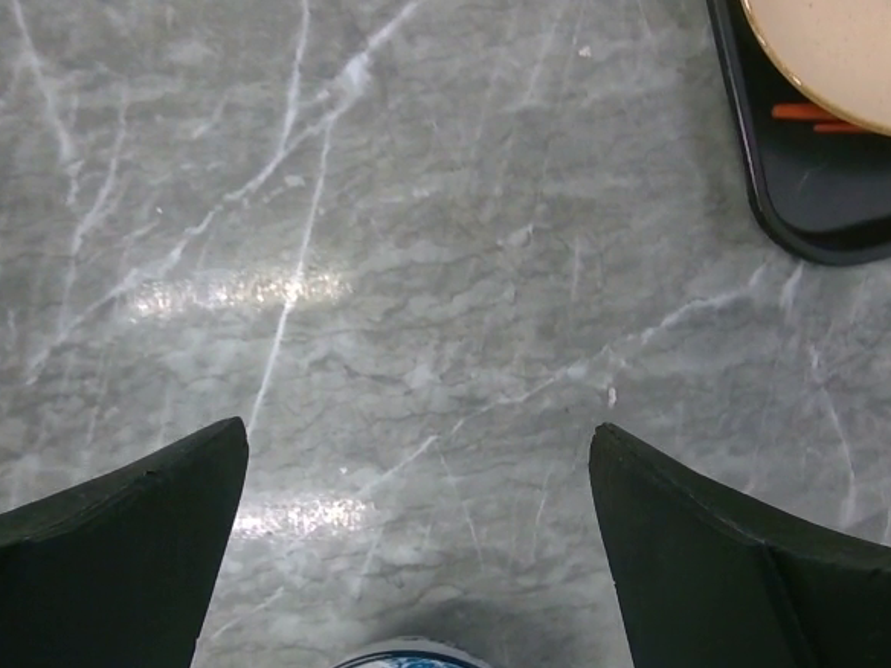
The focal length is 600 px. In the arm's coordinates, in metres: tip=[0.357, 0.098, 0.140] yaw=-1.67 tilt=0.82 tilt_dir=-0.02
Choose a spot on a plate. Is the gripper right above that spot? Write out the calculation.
Plate: at (841, 52)
Where the gripper would land: (447, 386)
Error right in the image ≈ 0.163 m
Error up in the image ≈ 0.141 m
Image right, in the arm's axes = (cos(yaw), sin(yaw)) = (cos(-1.67), sin(-1.67)) = (-0.099, -0.995)
Image up, in the arm's axes = (-sin(yaw), cos(yaw)) = (0.995, -0.099)
Move = error right × image right + error up × image up = 0.163 × (-0.099, -0.995) + 0.141 × (0.995, -0.099) = (0.124, -0.176) m
New position = tip + move = (0.357, 0.098) + (0.124, -0.176) = (0.481, -0.078) m
Length of the move = √(0.124² + (-0.176)²) = 0.215 m
Lined up (within 0.02 m)? 0.215 ≥ 0.02, so no
